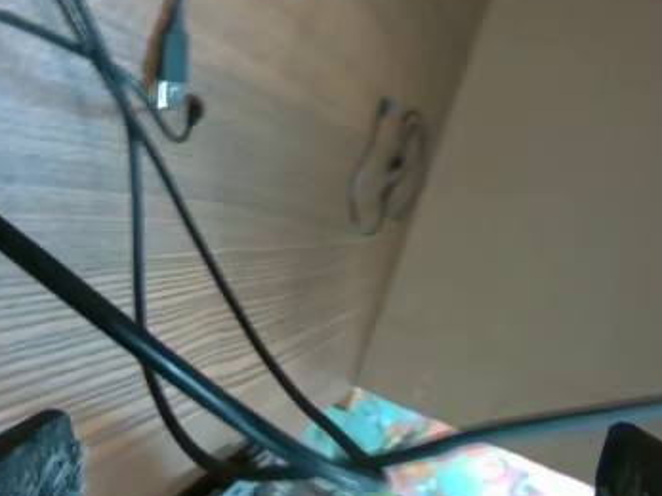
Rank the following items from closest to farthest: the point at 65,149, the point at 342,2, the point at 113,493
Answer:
the point at 65,149, the point at 113,493, the point at 342,2

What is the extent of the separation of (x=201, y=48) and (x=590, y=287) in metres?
0.734

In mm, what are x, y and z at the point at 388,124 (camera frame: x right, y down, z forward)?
(65, -138, 690)

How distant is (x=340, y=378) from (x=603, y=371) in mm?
384

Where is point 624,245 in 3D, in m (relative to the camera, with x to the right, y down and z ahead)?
(0.422, -0.004, 0.875)

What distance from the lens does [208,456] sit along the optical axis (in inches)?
22.18

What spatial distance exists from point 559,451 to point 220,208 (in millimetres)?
700

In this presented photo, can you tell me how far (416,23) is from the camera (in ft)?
2.142

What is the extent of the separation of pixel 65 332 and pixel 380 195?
49.7 cm

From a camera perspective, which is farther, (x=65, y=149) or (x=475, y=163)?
(x=475, y=163)

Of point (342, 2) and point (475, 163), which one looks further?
point (475, 163)

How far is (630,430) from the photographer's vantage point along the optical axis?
87 millimetres

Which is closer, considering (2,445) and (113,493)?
(2,445)

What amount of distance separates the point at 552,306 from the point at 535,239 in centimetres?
10.2

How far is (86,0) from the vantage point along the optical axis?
0.255 meters

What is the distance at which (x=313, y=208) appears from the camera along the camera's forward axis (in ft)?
1.901

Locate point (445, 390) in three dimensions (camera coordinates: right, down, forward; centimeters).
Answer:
(17.9, 22.1, 97.0)

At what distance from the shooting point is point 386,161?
0.731 m

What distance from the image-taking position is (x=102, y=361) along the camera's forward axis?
36.1 cm

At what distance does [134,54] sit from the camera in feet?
0.958

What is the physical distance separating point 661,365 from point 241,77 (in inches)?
30.05

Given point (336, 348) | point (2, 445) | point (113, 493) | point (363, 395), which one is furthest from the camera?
point (363, 395)

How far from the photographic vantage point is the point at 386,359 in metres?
1.003
